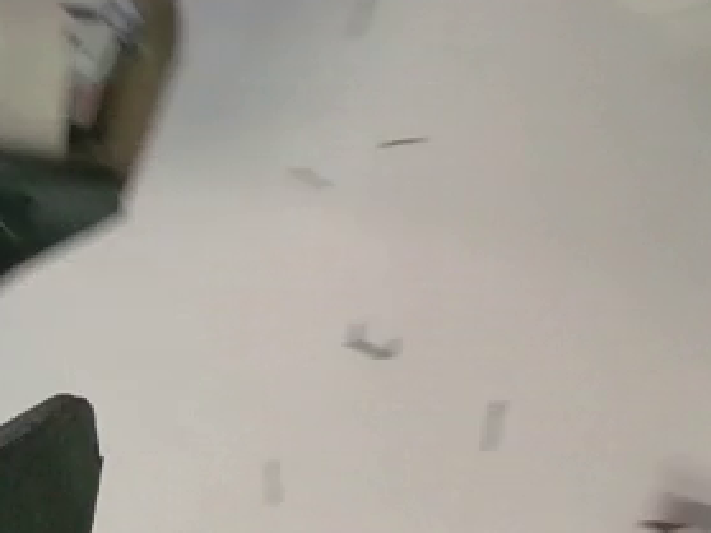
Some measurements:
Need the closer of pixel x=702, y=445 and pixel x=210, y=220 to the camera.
Pixel x=702, y=445, by the look of it.

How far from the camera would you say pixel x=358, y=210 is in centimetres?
30.6 centimeters or so.

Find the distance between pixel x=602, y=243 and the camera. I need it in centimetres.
Somewhere near 25.9 centimeters.

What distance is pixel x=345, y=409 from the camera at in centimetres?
About 30.0 centimeters.

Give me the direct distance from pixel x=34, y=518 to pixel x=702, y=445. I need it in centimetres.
Roughly 16.1 centimeters in a straight line.

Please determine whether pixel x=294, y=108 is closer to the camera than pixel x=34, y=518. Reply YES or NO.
NO

